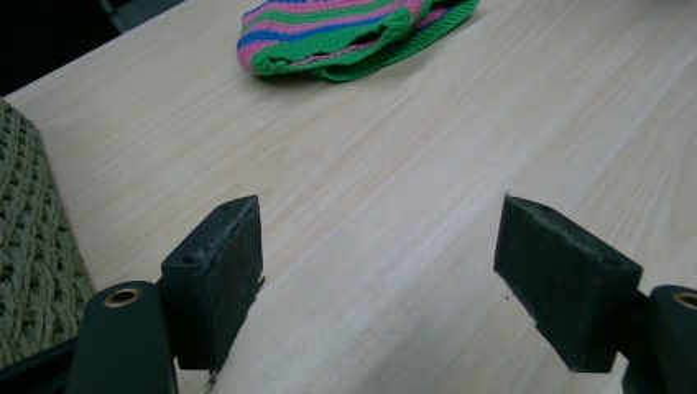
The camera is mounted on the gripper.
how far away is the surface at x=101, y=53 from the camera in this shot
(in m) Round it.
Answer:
About 0.41 metres
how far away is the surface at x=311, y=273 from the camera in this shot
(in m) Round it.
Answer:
About 0.17 metres
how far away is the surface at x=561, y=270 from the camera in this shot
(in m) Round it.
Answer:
About 0.08 metres
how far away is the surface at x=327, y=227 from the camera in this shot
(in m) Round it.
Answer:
About 0.19 metres
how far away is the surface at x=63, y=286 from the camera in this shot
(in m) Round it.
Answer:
About 0.17 metres
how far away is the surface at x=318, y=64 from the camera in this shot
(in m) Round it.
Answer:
About 0.26 metres
